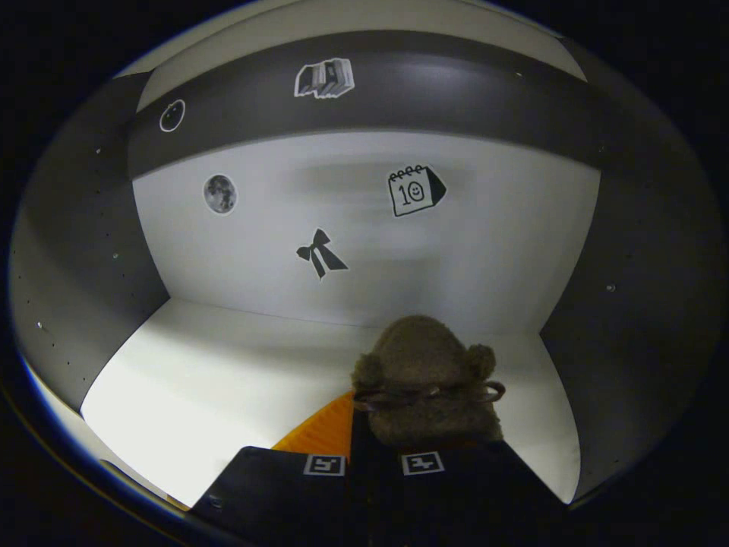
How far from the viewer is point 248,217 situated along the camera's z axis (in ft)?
0.642

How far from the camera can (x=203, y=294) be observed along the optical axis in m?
0.262

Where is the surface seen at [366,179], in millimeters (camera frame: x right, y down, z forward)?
(1, -79, 167)

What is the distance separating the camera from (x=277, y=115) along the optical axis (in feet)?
0.465

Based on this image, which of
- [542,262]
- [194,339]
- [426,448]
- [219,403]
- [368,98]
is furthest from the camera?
[194,339]

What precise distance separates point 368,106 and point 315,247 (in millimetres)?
138

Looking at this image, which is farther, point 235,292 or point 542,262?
point 235,292

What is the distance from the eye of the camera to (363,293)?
22.5cm

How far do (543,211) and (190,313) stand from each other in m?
0.410

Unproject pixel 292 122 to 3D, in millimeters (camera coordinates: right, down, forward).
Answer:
(-55, -131, 146)

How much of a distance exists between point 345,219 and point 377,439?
0.169 metres

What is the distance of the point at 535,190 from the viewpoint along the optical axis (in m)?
0.146

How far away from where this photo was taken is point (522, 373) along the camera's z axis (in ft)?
0.596

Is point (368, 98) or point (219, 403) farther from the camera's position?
point (219, 403)

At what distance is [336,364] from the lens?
0.208m

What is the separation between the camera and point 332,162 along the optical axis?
16.3 centimetres

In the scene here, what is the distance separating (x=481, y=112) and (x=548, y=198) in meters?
0.094

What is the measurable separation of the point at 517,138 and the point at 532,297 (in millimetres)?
168

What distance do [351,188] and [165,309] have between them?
1.053 ft

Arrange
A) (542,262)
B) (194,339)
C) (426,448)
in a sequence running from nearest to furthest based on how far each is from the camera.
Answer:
(426,448) → (542,262) → (194,339)

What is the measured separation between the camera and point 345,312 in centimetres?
24.2

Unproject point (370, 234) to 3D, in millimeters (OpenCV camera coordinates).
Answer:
(5, -36, 192)

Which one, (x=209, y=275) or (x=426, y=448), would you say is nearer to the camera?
(x=426, y=448)
